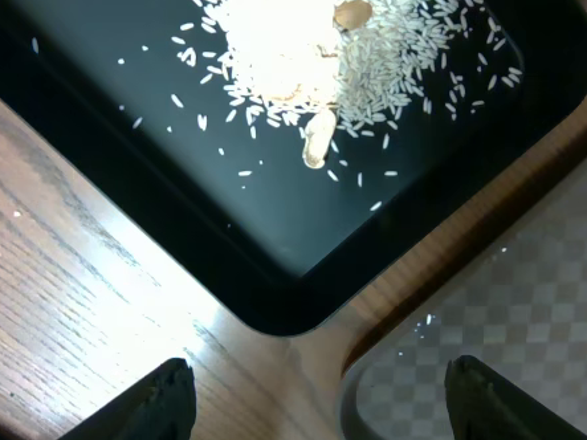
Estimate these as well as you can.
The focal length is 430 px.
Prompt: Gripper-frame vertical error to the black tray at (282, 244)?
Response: Shift 34 millimetres down.

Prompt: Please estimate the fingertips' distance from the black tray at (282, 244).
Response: Around 132 millimetres, I'd say.

